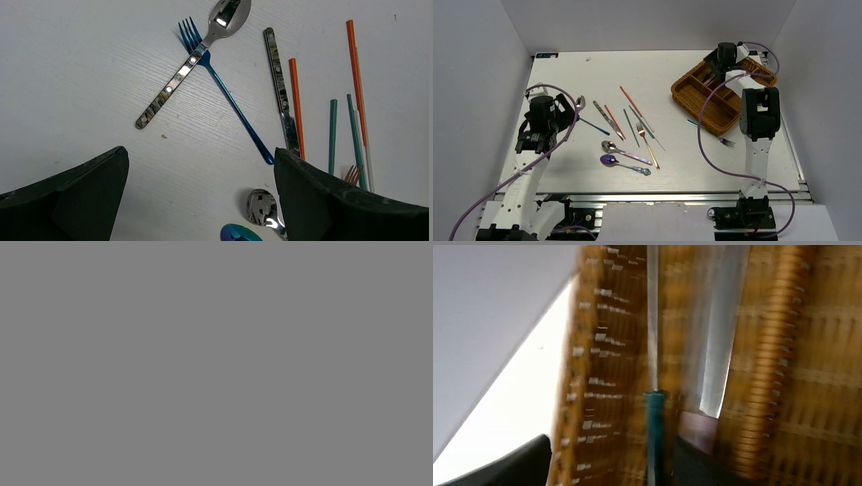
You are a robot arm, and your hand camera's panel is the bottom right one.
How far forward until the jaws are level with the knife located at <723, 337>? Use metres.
0.060m.
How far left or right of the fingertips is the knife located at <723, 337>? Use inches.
2.5in to the right.
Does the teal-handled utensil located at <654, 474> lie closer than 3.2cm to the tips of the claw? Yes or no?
No.
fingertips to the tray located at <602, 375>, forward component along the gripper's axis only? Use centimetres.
4.9cm.
